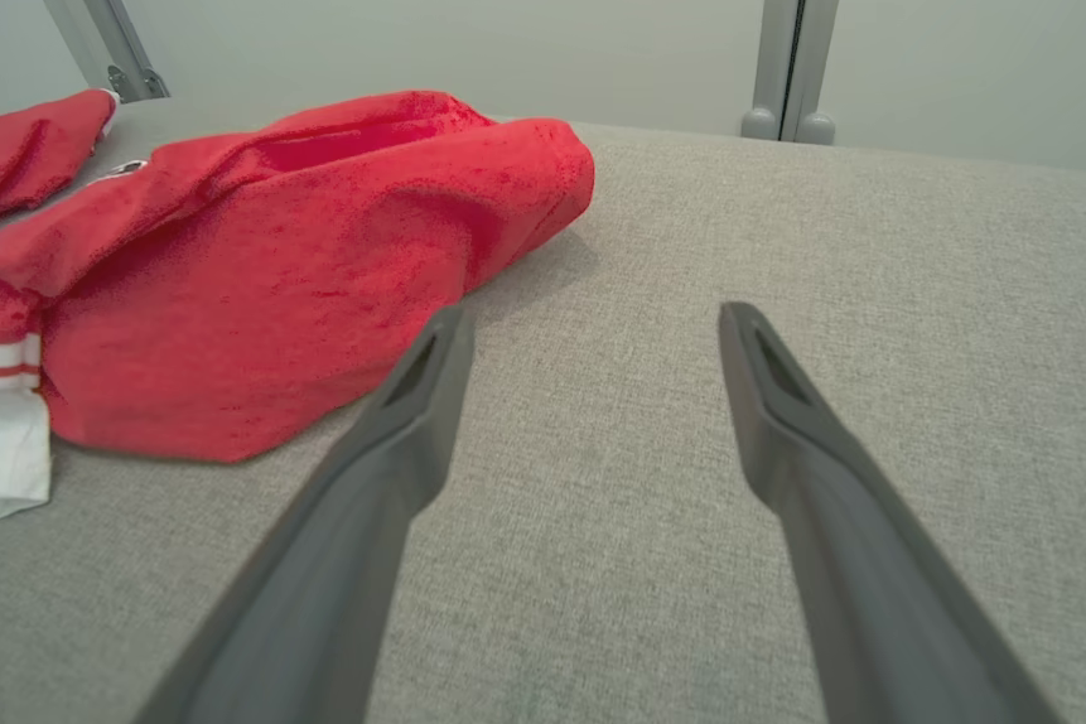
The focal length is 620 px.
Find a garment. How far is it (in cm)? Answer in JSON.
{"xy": [204, 302], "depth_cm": 21.0}
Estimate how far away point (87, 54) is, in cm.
88.1
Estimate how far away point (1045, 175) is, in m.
0.369
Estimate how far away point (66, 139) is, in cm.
40.2
